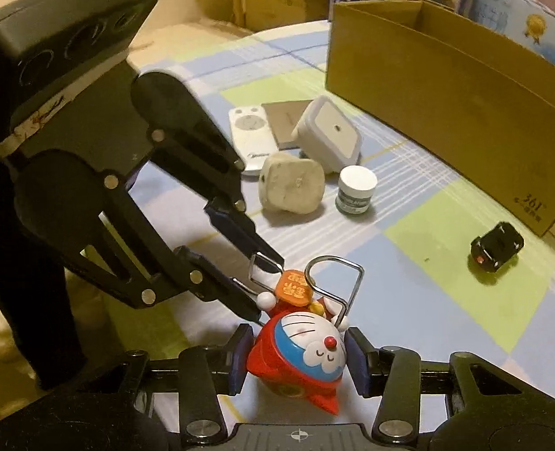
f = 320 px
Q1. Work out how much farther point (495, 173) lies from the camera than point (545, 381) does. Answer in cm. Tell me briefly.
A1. 11.0 cm behind.

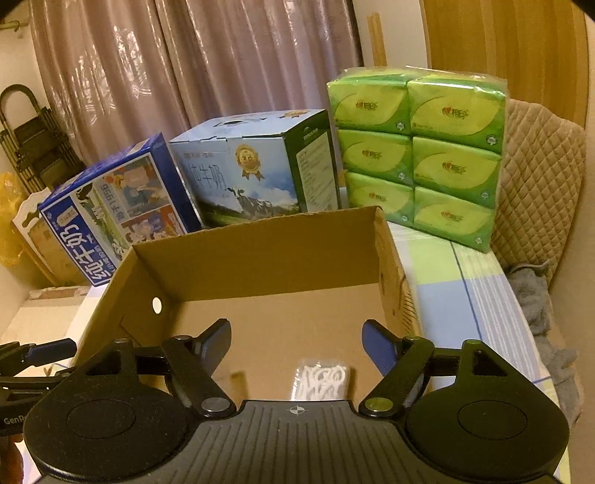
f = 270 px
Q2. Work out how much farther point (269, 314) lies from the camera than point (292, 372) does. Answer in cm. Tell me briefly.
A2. 7.0 cm behind.

